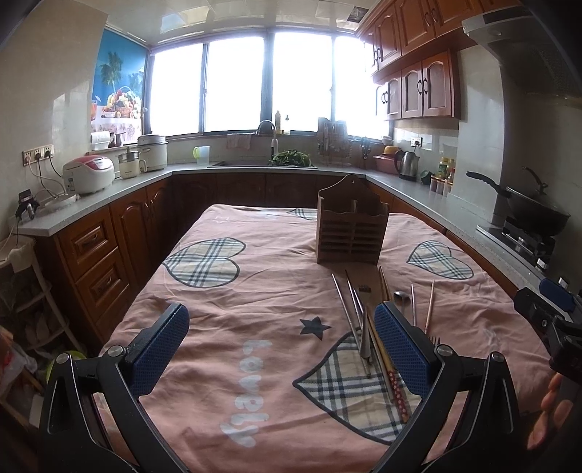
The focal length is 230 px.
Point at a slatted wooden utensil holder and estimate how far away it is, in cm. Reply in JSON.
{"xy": [352, 217], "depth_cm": 42.7}
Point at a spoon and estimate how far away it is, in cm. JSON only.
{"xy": [399, 294], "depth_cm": 35.4}
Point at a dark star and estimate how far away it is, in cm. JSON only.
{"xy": [314, 326], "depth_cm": 30.0}
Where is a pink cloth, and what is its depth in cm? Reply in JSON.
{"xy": [245, 326], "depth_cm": 29.5}
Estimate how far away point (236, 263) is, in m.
0.45
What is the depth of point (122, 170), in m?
1.23
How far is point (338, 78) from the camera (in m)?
1.79
